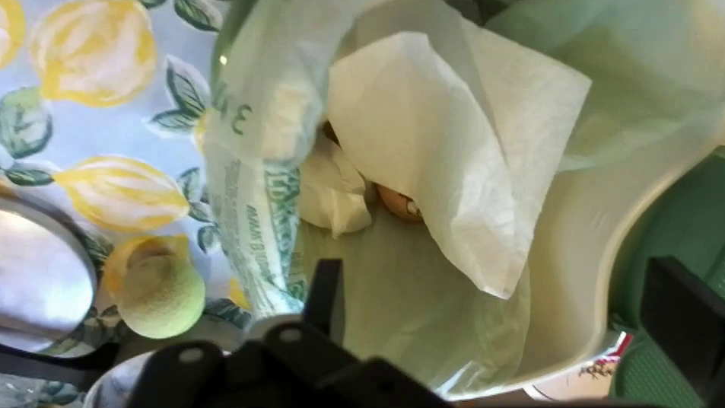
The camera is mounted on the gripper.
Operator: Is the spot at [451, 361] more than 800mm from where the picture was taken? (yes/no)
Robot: No.
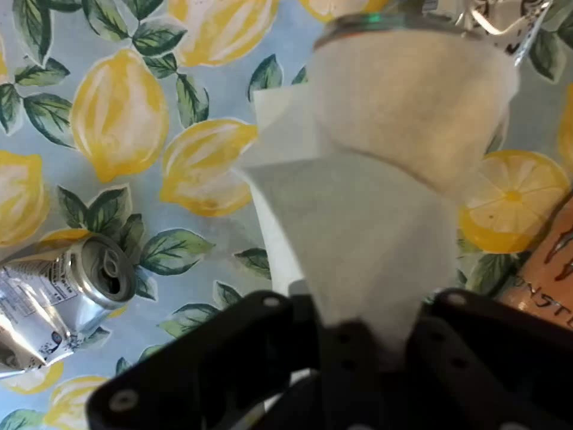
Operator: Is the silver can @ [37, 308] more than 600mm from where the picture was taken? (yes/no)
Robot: No.
